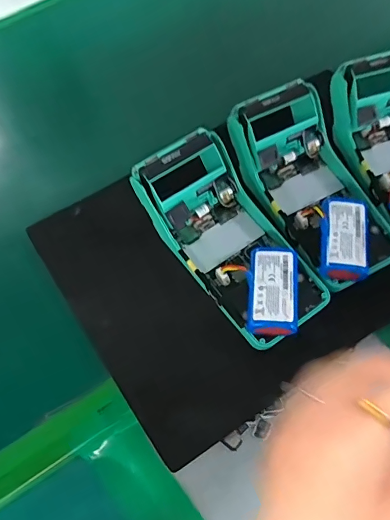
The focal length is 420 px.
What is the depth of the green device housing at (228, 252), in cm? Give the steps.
Edge pixels: (161, 149), (294, 332)
Real size ≈ 17.8 cm
Size in pixels = √((294 − 161)² + (332 − 149)²) = 226 px
Distance = focal length × real size / size in pixels = 420 × 17.8 / 226 = 33.1 cm
